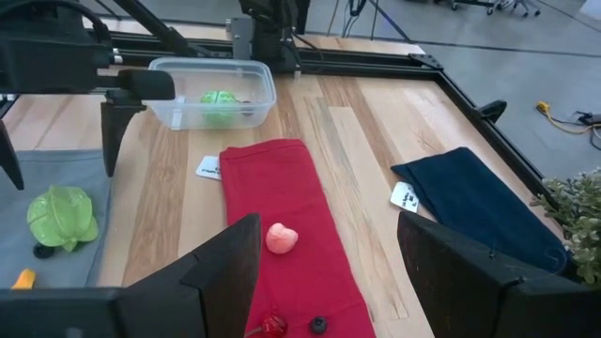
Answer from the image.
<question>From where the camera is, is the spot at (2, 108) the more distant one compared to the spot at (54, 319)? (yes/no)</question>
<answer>yes</answer>
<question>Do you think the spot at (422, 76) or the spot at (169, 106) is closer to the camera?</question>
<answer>the spot at (169, 106)</answer>
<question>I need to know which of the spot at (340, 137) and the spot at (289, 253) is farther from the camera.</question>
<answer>the spot at (340, 137)</answer>
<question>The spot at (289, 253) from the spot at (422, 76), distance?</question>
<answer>51.7 cm</answer>
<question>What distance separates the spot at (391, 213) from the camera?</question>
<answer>38.2 cm</answer>
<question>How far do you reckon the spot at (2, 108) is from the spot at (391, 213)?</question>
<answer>52.8 cm</answer>
